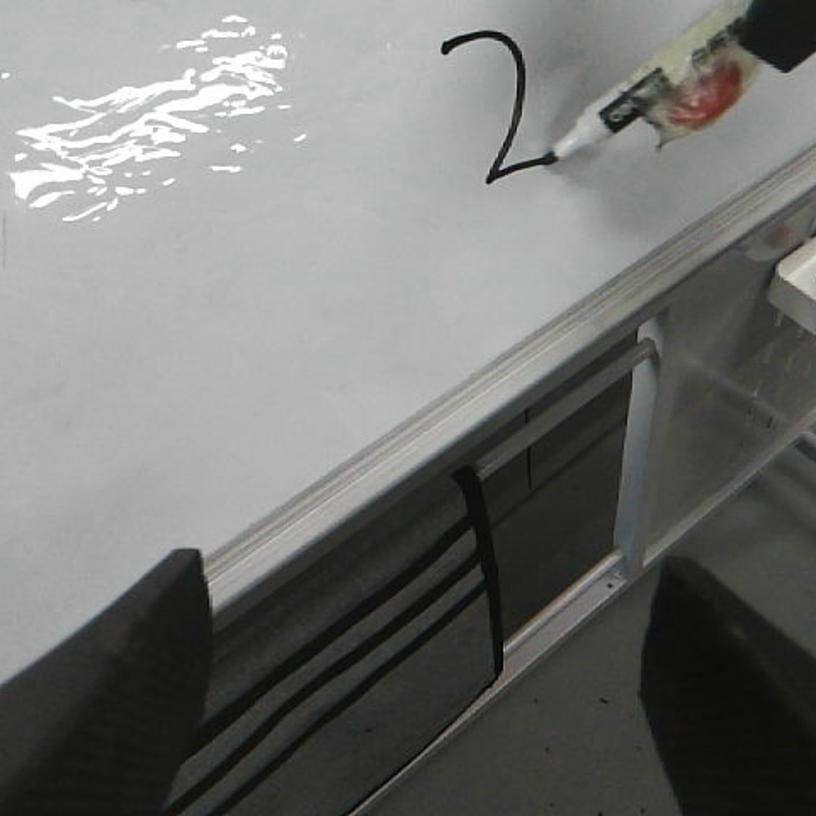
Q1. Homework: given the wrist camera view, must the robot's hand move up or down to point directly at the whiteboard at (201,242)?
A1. Up

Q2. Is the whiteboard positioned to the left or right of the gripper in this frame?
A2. Left

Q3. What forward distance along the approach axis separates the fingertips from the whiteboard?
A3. 17.8 cm

